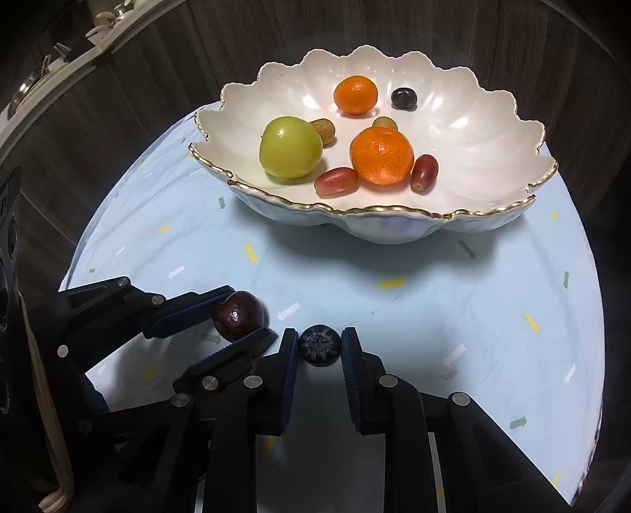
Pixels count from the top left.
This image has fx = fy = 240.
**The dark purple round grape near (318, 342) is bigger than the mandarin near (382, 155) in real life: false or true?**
False

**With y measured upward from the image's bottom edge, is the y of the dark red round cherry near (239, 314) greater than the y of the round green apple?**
No

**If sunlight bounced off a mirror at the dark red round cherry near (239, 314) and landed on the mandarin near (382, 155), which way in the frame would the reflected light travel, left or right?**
Right

